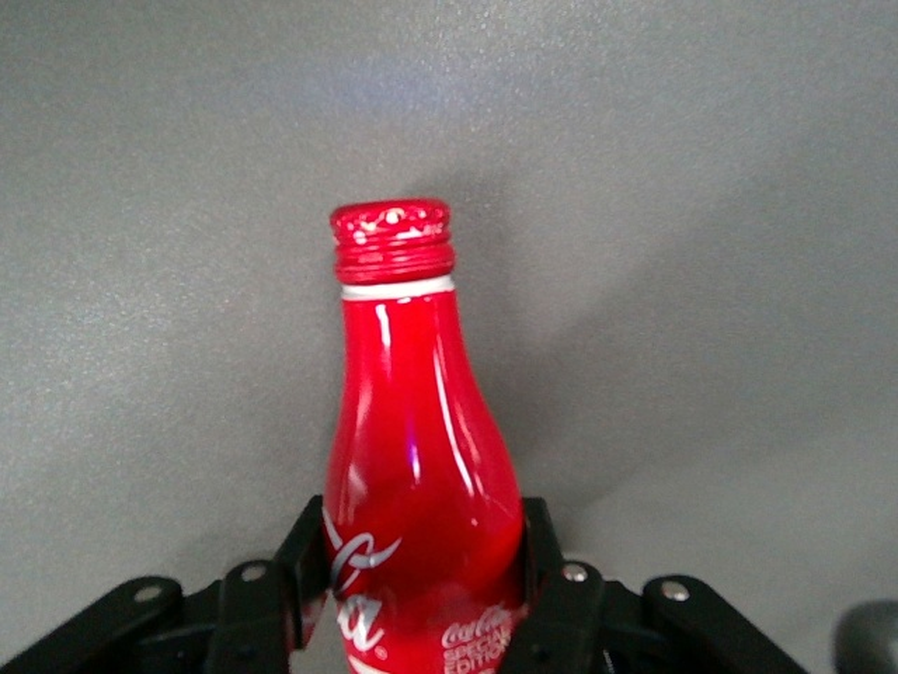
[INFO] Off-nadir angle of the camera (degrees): 11 deg
